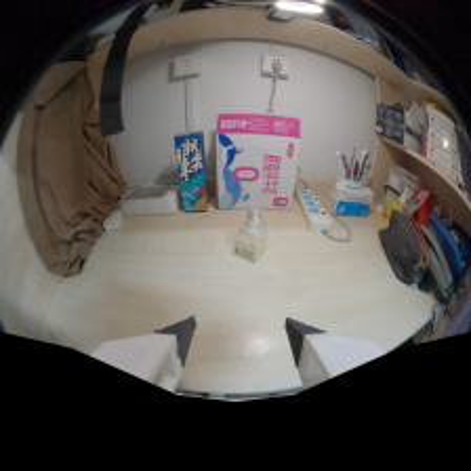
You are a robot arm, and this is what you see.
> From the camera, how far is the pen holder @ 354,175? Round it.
50 cm
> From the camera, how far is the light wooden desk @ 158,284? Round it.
33 cm
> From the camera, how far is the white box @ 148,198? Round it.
51 cm
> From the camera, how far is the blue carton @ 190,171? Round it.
46 cm
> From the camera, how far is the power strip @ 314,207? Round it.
51 cm
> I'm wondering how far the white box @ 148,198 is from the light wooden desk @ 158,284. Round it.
30 cm
